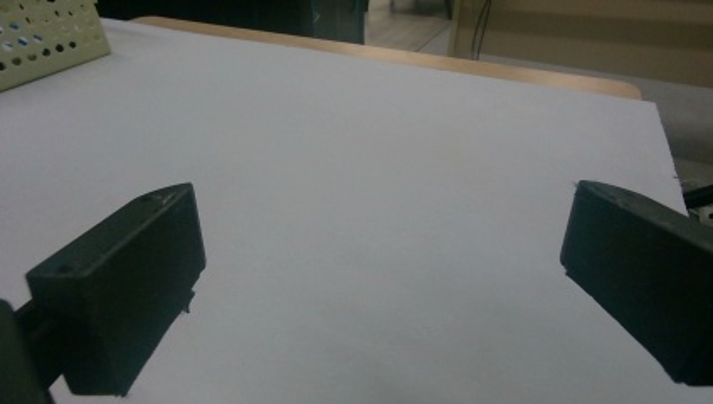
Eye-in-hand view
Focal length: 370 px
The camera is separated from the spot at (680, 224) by 7 centimetres.
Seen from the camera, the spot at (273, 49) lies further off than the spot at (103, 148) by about 18 centimetres.
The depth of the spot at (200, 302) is 17 centimetres.
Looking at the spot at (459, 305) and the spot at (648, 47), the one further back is the spot at (648, 47).
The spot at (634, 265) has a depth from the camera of 7 centimetres.
